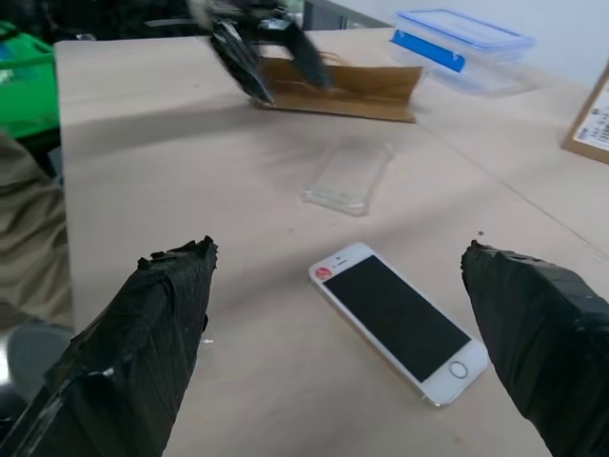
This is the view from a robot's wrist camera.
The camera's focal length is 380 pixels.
the phone seen at (x=395, y=318) to the case seen at (x=349, y=173) dist (cm): 15.6
longest side of the phone seen at (x=395, y=318) (cm): 11.7
lens-to-phone seen at (x=395, y=318) distance (cm): 23.6
